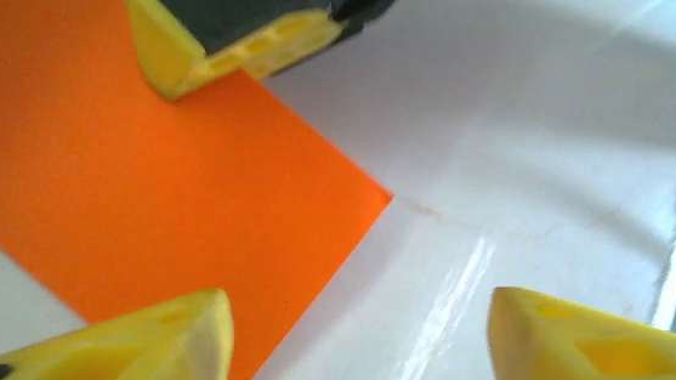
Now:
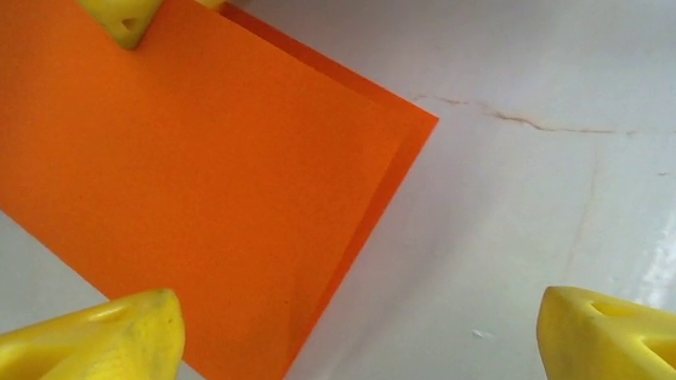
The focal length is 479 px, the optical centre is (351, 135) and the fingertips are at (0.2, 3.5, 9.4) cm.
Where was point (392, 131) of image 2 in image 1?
[370, 198]
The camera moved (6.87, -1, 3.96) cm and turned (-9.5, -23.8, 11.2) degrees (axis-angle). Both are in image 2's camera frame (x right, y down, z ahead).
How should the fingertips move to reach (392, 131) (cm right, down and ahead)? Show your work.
Match in image 1: (370, 198)
Lens distortion: small
Corrected for the turn = (370, 198) rotated by (9.5, 23.8, -11.2) degrees = (589, 94)
Parallax in x = 589 - 392 = 197 px
Pixels from centre = 589 - 351 = 238 px
Depth = (focal length * move right - pixels from centre * move ahead) / parallax = (479 * 6.87 - 238 * 3.96) / 197 = (3290.73 - 942.48) / 197 = 2348.25 / 197 = 11.9 cm
Right of the camera = (x - centre x) * depth / focal length = (392 - 351) * 11.9 / 479 = 1.0 cm
Down from the camera = (y - centre y) * depth / focal length = (131 - 135) * 11.9 / 479 = -0.1 cm
From the fingertips = (right, down, depth) - fingertips = (1.0, -0.1, 11.9) - (0.2, 3.5, 9.4) = (0.8, -3.6, 2.5) cm
Would closing now pinch that exact spot? no
